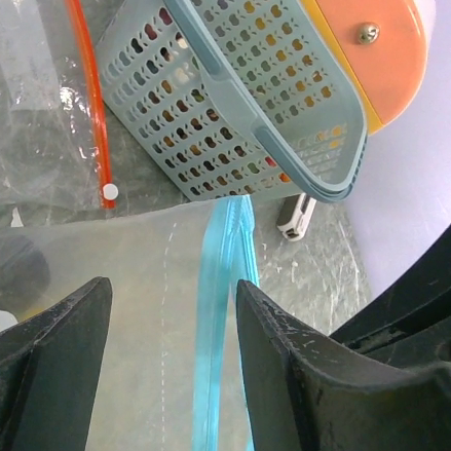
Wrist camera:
1. Would you agree or disagree with calling it a mistake to say the zip strip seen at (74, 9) is right of the gripper from the camera's view?
agree
2. To drag the zip strip away from the centre of the photo, which way should it be pulled, left or right?
left
